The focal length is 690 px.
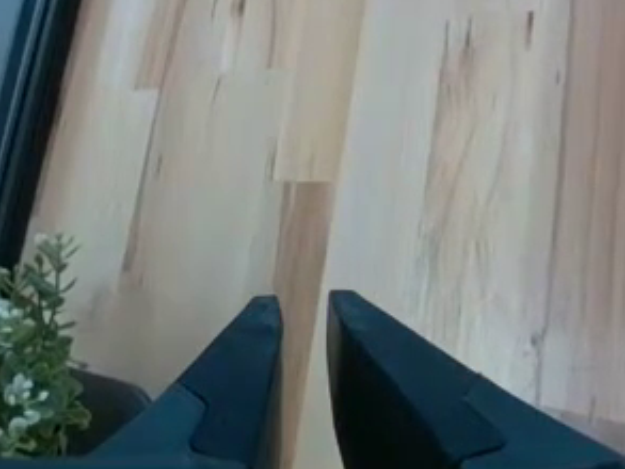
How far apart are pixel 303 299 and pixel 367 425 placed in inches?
9.72

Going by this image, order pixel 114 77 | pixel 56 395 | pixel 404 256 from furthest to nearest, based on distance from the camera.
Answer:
pixel 114 77 → pixel 404 256 → pixel 56 395

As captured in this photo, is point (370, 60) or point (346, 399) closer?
point (346, 399)

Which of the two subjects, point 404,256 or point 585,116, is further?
point 404,256

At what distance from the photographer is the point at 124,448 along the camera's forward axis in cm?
6.0

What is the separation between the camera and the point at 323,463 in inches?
12.16

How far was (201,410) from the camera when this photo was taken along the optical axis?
67 millimetres

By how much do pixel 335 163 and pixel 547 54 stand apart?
10.4cm

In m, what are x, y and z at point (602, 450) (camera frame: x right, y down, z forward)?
(0.025, 0.019, 0.064)

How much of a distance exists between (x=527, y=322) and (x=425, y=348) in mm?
207

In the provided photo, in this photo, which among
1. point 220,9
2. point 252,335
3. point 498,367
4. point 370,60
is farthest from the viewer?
point 220,9

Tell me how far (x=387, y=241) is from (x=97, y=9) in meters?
0.278

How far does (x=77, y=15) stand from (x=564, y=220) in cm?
35.3

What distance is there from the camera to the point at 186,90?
397mm

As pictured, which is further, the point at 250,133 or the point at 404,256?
the point at 250,133

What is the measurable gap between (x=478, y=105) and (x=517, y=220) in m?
0.054

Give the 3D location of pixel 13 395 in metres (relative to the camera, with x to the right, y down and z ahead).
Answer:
(-0.097, 0.053, 0.218)

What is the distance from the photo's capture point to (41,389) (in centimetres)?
22.9

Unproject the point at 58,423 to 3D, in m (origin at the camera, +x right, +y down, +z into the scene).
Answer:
(-0.087, 0.065, 0.232)

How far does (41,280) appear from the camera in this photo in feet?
0.857

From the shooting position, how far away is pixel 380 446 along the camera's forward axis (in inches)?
3.15

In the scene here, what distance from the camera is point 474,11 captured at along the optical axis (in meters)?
0.318

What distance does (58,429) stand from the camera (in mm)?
233
